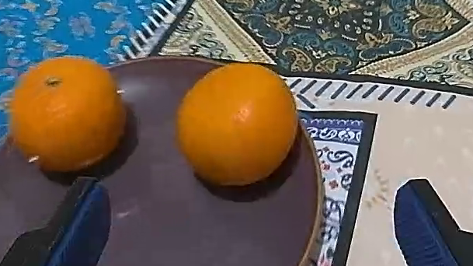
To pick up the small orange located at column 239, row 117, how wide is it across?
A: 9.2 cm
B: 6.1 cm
B
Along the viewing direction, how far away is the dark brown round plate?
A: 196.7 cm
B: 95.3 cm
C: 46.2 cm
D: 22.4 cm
D
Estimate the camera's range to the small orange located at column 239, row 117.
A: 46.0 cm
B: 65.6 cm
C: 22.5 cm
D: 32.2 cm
C
